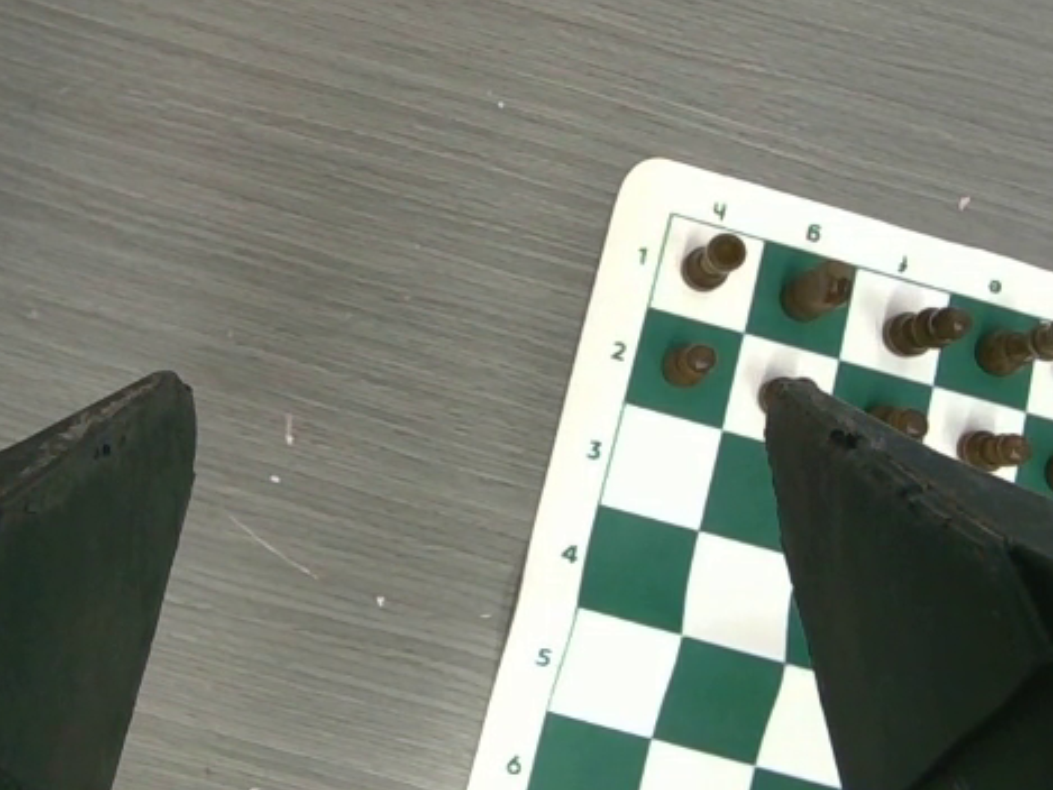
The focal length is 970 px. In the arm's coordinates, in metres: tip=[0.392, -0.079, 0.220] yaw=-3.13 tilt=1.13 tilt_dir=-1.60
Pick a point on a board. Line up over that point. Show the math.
Board: pixel (656, 714)
Going straight down, the gripper lands at: (432, 474)
Offset right in the picture ≈ 0.077 m
Offset up in the picture ≈ -0.080 m
Picture right, in the arm's axes = (cos(yaw), sin(yaw)) = (cos(-3.13), sin(-3.13)) = (-1.000, -0.012)
Picture up, in the arm's axes = (-sin(yaw), cos(yaw)) = (0.012, -1.000)
Move = offset right * picture right + offset up * picture up = 0.077 * (-1.000, -0.012) + (-0.080) * (0.012, -1.000) = (-0.078, 0.079) m
New position = tip + move = (0.392, -0.079) + (-0.078, 0.079) = (0.314, 0.000) m
Length of the move = sqrt((-0.078)^2 + 0.079^2) = 0.111 m
Lined up before moving (within 0.02 m)? 0.111 >= 0.02, so no
